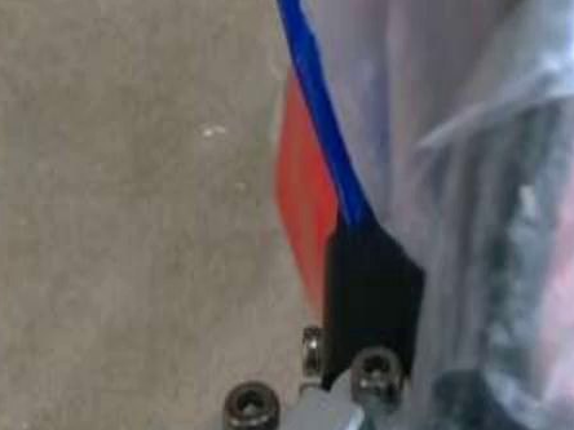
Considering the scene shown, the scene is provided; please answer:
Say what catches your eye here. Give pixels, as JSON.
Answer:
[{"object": "bag", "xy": [297, 9]}]

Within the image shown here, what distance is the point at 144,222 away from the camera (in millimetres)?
475

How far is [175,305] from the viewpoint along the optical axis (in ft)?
1.561

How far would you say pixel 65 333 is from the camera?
1.519 feet

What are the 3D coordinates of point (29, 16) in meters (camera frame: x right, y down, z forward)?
(-0.182, -0.106, 0.467)

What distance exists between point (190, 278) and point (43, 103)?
14.0 centimetres

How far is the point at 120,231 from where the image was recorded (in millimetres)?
472

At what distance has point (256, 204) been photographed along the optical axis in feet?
1.601

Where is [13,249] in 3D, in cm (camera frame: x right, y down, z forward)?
(-18.9, 1.8, 46.0)

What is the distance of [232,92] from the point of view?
48.8 cm

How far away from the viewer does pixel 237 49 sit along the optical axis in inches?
19.27

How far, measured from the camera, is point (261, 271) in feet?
1.596

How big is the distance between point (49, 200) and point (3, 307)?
6.3 cm
